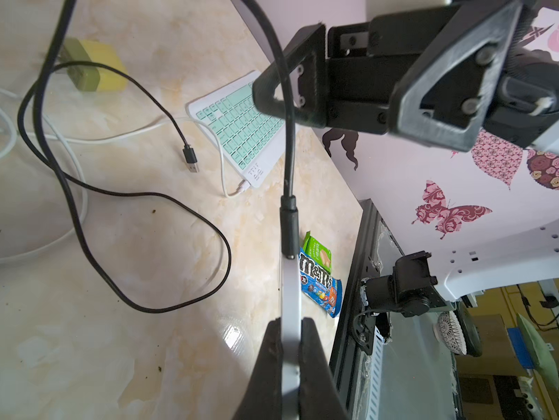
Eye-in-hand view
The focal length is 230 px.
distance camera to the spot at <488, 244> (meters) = 0.339
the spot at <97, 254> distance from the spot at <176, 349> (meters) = 0.107
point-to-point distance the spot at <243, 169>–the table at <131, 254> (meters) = 0.193
